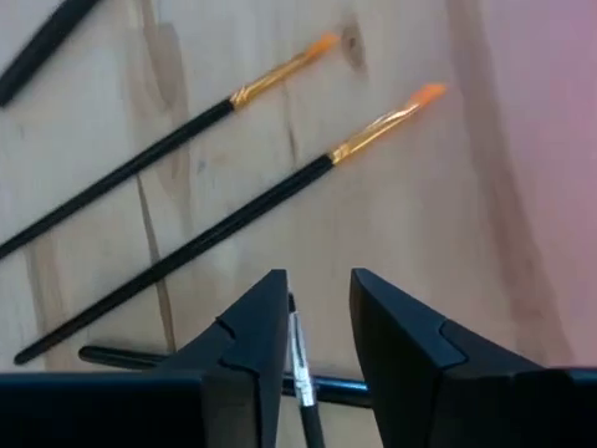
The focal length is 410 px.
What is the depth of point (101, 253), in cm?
14.2
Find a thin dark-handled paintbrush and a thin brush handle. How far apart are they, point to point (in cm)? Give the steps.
Thin dark-handled paintbrush: pixel (284, 191), depth ~ 14.1 cm
Thin brush handle: pixel (49, 39), depth ~ 14.1 cm
Difference across the image ~ 9.8 cm
Depth difference = 14.1 - 14.1 = 0.0 cm
Straight-line distance = sqrt(difference across the image**2 + depth difference**2) = sqrt(9.8**2 + 0.0**2) = 9.8 cm
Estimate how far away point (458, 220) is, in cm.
14.3
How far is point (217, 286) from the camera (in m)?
0.142
